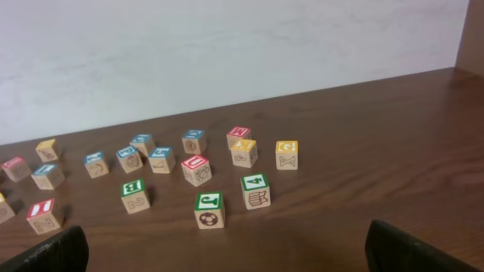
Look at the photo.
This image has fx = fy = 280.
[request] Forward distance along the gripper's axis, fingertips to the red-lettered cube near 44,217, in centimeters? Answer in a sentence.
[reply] The red-lettered cube near 44,217 lies ahead of the gripper tips, along the gripper axis, by 20.4 cm.
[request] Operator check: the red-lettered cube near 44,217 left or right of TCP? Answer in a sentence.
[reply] For alignment with the red-lettered cube near 44,217, the direction of travel is left.
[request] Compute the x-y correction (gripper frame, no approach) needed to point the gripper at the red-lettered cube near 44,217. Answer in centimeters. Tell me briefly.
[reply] The gripper should go 22.6 cm left and 15.0 cm down.
